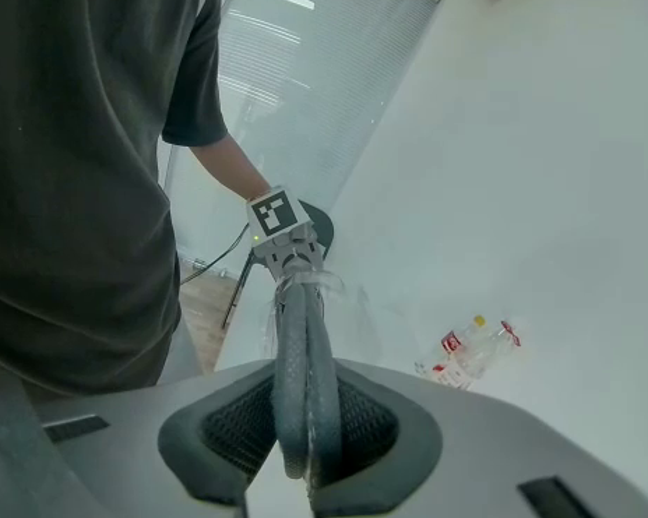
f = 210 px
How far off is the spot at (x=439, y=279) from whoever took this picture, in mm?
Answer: Its depth is about 679 millimeters.
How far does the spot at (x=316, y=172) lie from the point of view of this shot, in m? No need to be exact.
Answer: 1.28 meters.
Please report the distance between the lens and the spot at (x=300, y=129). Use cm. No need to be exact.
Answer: It's about 114 centimeters away.
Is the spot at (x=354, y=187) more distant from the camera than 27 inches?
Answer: yes
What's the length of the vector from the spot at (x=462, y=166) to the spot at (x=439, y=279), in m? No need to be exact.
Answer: Roughly 0.42 meters.
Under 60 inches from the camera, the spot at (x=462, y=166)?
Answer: yes
